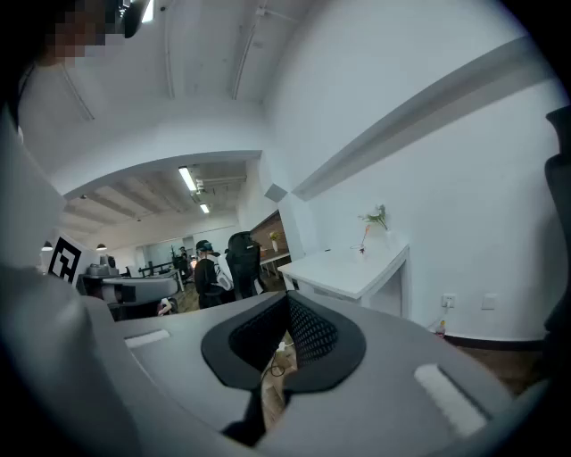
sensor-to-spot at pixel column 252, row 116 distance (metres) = 1.61
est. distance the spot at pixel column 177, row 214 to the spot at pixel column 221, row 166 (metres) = 3.67
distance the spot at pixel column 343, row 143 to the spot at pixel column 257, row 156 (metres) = 1.30
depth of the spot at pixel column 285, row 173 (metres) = 1.55
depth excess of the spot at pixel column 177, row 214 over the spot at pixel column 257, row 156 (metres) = 3.23
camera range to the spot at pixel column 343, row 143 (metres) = 0.77
